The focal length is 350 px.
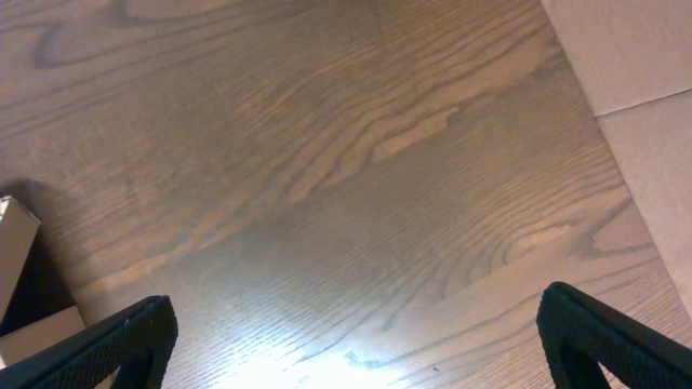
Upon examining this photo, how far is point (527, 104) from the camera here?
1.389 ft

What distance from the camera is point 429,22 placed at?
1.361 feet

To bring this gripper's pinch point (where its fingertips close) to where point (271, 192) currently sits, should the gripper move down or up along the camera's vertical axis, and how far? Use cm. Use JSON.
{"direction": "up", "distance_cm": 3.5}

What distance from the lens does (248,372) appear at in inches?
15.31

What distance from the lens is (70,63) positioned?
14.81 inches

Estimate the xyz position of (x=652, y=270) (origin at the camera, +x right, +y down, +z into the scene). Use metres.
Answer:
(0.388, 0.097, 0.435)

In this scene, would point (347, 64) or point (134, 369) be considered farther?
point (347, 64)

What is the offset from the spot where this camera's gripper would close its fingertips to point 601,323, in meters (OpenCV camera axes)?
(0.054, -0.008, -0.022)

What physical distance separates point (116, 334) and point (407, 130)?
374 millimetres

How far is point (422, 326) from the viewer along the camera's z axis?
1.335 feet

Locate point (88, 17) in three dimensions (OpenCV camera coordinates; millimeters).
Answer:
(-278, -191, 378)

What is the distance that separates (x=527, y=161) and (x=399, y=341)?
263 mm

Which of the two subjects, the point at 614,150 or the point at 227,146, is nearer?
the point at 227,146

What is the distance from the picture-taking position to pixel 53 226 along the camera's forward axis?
37.3 centimetres

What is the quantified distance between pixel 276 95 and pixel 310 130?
5.5 cm

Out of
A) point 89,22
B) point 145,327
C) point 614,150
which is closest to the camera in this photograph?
point 145,327

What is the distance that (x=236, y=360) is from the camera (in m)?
0.388

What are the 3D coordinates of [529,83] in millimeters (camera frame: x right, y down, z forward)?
(227, -133, 424)

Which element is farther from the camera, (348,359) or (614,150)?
(614,150)

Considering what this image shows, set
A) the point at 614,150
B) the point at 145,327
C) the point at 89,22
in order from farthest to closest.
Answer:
the point at 614,150 → the point at 89,22 → the point at 145,327

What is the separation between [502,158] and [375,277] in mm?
207

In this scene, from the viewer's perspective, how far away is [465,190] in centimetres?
41.4

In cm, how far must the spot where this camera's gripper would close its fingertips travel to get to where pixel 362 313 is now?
32.4

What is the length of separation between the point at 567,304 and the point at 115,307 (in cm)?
43.2

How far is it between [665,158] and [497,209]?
18.4cm

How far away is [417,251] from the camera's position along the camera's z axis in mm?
408

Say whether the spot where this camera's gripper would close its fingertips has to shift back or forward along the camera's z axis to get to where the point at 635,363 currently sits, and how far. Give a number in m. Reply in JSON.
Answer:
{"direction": "back", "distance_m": 0.032}
